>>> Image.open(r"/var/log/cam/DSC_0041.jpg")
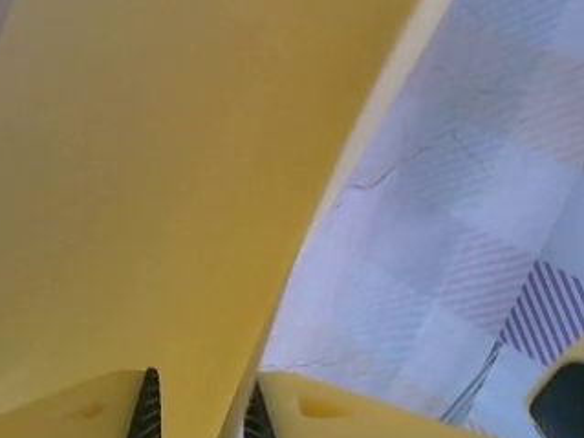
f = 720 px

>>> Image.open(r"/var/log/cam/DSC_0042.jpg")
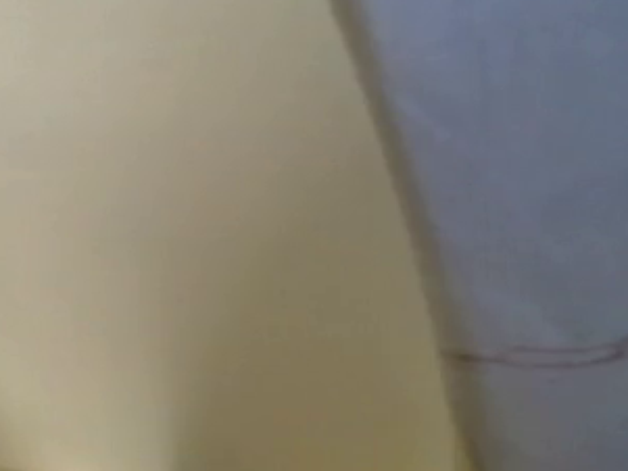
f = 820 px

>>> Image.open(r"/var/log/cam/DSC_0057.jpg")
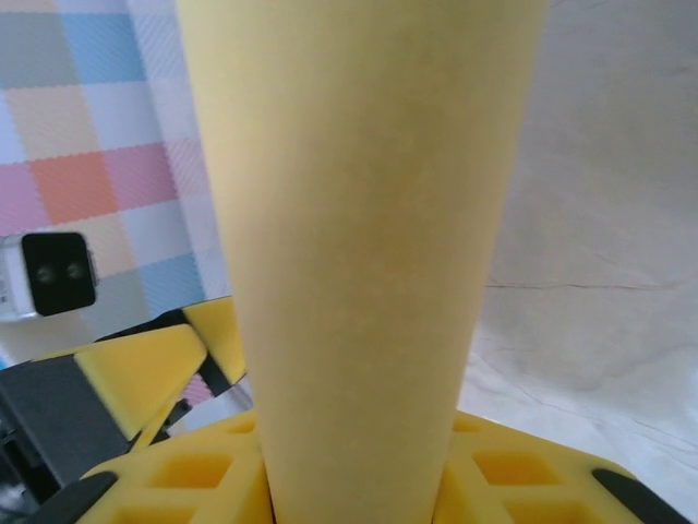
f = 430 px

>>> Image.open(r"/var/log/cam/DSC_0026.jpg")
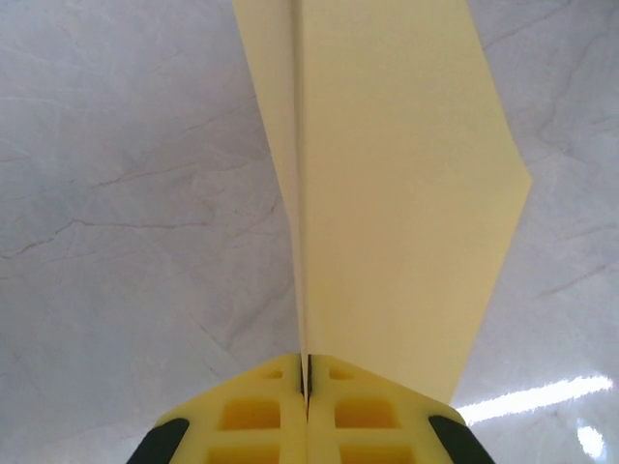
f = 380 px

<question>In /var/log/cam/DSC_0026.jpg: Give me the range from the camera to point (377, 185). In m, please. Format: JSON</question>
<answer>{"result_m": 0.156}</answer>
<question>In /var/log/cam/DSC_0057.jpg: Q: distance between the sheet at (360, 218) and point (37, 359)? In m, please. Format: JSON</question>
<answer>{"result_m": 0.157}</answer>
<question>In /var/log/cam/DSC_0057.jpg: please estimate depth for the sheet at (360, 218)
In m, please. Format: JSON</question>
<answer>{"result_m": 0.041}</answer>
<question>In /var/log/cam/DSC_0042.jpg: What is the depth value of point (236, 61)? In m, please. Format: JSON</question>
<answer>{"result_m": 0.065}</answer>
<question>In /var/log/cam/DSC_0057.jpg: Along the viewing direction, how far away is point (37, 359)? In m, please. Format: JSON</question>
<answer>{"result_m": 0.148}</answer>
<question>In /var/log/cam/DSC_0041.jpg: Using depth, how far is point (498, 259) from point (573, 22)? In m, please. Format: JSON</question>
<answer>{"result_m": 0.173}</answer>
